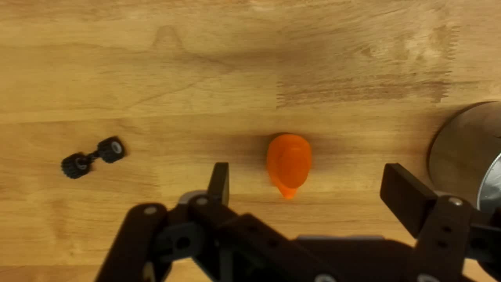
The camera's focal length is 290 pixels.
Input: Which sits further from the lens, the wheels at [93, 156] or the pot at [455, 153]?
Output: The wheels
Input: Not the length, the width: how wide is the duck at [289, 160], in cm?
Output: Around 3.7 centimeters
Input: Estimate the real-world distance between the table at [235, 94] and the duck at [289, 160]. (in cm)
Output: Around 7.0 centimeters
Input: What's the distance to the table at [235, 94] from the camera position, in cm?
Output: Around 23.7 centimeters
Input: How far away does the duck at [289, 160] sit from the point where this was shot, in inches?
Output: Around 8.9 inches
